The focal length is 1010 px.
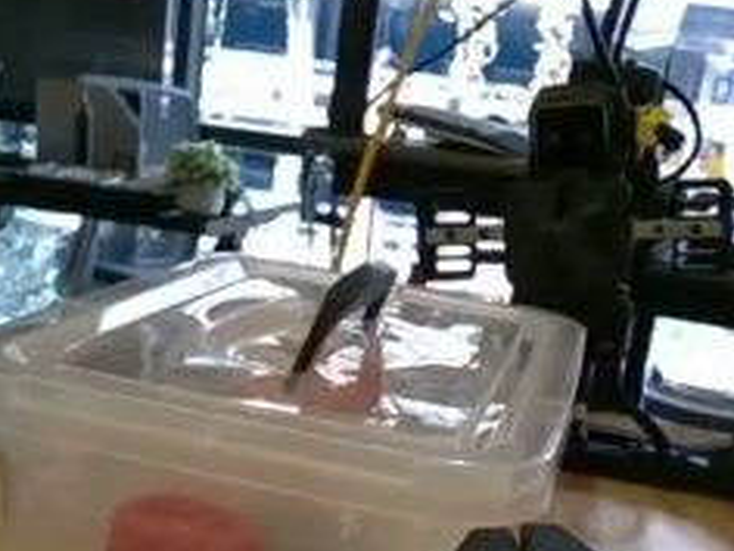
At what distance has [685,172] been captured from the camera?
61.7 centimetres

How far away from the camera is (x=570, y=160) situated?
1.959ft

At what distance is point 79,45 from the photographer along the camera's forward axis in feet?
11.554

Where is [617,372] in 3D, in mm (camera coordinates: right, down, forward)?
(208, 81, 827)

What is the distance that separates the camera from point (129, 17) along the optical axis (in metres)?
3.476

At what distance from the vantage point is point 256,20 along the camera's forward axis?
11.122 ft

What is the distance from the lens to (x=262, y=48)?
3392 mm

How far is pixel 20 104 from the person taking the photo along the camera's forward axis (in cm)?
349.6

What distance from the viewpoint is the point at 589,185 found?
22.44 inches

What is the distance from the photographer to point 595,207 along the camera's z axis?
562mm

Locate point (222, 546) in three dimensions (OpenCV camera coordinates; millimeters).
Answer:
(-45, 83, 303)
